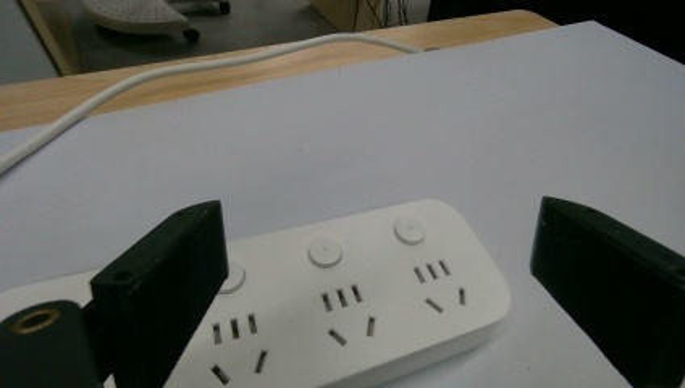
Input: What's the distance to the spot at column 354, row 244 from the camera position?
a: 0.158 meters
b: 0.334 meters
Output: a
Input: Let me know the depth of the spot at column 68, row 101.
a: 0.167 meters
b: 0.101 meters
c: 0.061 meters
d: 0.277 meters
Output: d
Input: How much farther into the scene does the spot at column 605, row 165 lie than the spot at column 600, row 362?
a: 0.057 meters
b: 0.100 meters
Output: b
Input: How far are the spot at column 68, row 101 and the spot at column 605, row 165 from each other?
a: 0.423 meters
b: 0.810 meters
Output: a
